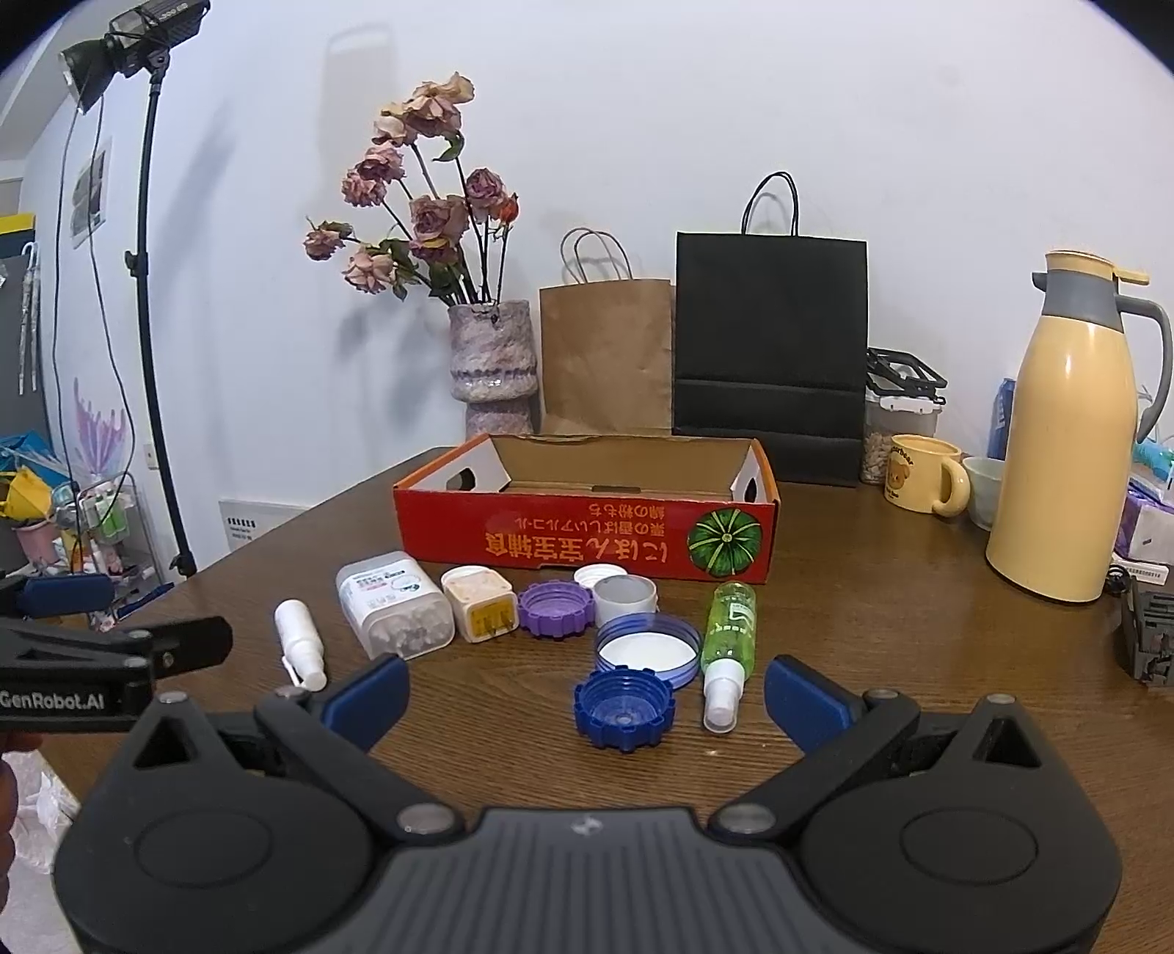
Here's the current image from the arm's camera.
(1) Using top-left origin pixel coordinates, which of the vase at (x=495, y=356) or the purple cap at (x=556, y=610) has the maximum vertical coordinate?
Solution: The purple cap.
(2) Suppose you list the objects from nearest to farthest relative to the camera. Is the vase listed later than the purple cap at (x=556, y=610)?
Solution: Yes.
